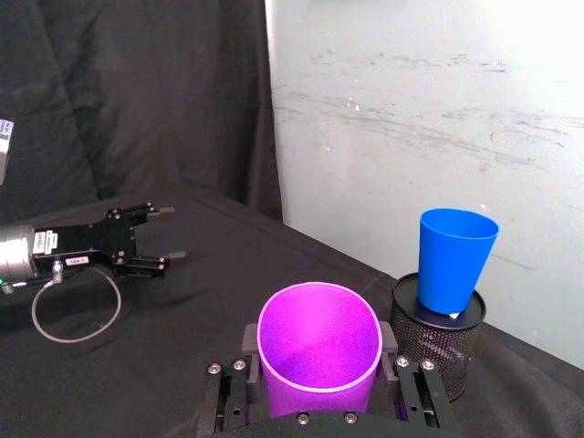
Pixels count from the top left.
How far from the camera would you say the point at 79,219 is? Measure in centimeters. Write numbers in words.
seventy-one centimetres
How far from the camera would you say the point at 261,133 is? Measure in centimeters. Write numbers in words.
one hundred two centimetres
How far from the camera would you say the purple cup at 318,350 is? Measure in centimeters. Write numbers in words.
eighteen centimetres
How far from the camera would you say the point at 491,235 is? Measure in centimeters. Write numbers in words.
twenty-eight centimetres
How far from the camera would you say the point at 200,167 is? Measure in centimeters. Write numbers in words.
ninety-three centimetres
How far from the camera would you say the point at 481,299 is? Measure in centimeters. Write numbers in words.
thirty-four centimetres
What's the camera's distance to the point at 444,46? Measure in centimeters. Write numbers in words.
sixty-four centimetres
